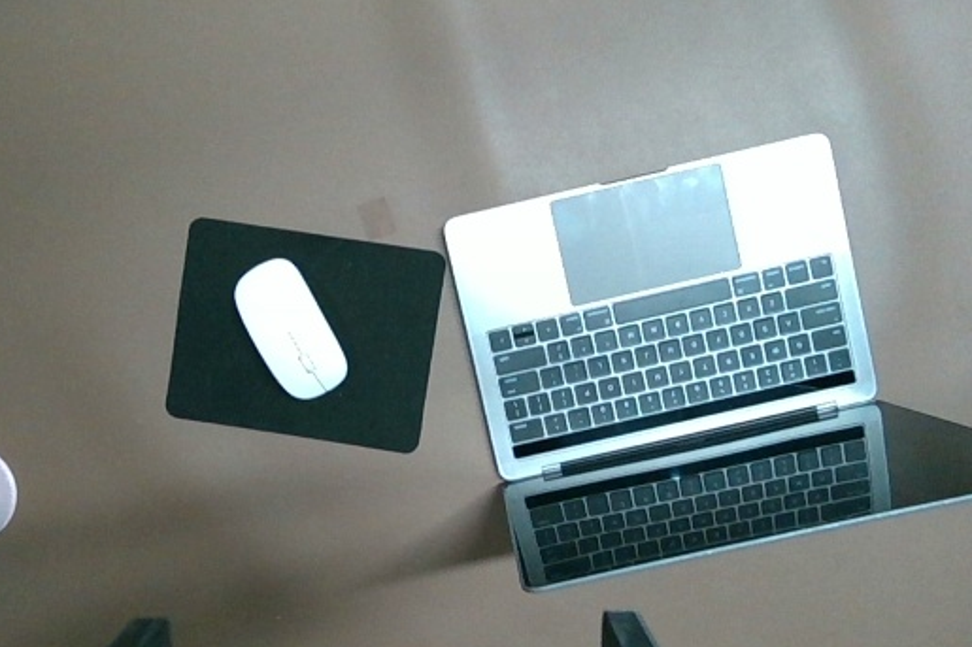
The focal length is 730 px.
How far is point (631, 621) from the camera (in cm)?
13.9
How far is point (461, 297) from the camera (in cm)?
57.0
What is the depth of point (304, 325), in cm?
56.0
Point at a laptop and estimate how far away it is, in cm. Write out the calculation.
Position in the image: (663, 323)
Edge pixels: (482, 394), (863, 318)
Size in pixels = sqrt((863 - 482)^2 + (394 - 318)^2) = 389 px
True size: about 30.2 cm
Depth = focal length * true size / size in pixels = 730 * 30.2 / 389 = 56.7 cm
